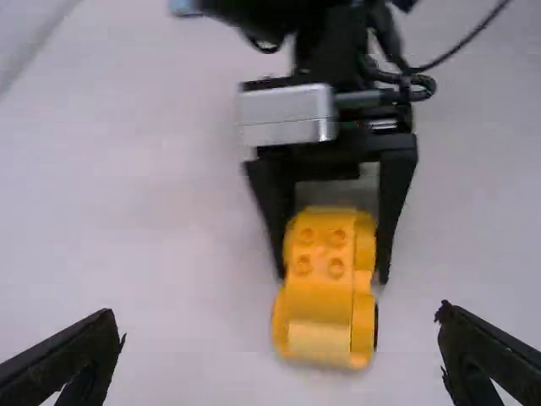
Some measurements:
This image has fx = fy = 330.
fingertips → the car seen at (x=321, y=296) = 8.5 cm
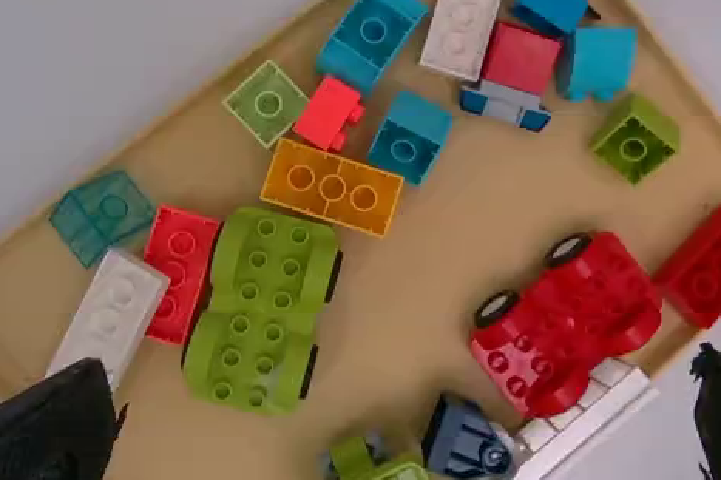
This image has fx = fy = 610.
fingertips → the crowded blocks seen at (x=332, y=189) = 20.9 cm
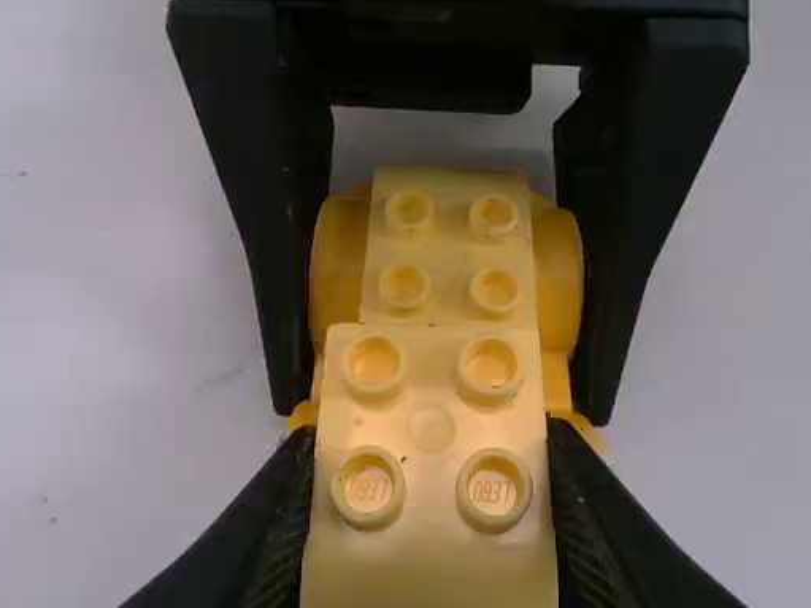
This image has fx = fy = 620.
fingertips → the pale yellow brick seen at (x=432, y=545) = 1.8 cm
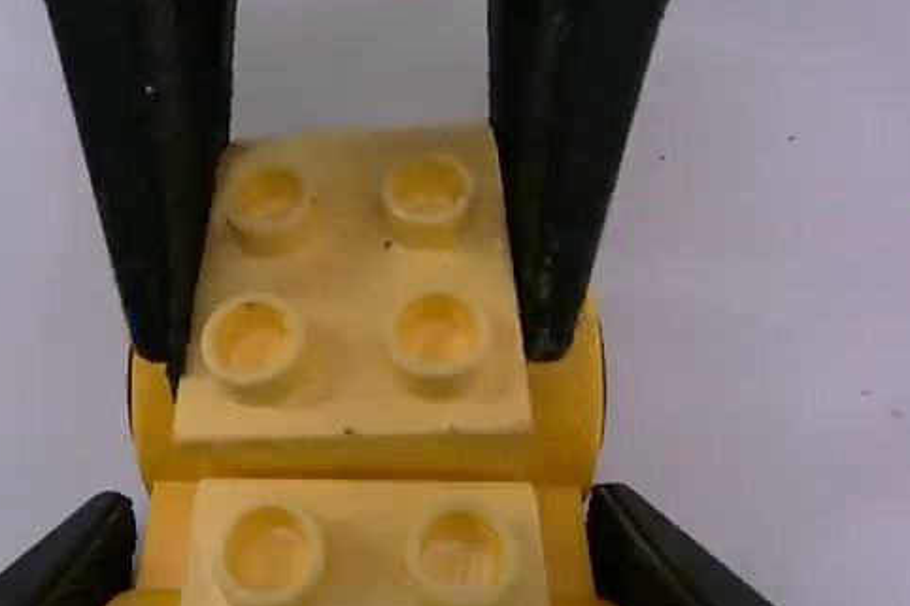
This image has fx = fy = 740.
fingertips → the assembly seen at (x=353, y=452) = 3.4 cm
